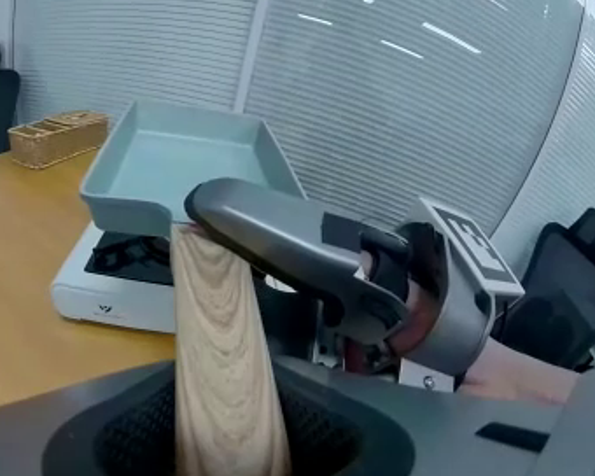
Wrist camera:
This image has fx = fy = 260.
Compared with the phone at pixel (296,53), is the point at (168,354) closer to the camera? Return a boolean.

not in this picture

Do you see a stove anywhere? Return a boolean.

true

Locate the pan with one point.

(182,161)

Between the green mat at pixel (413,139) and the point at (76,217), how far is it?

green mat not visible

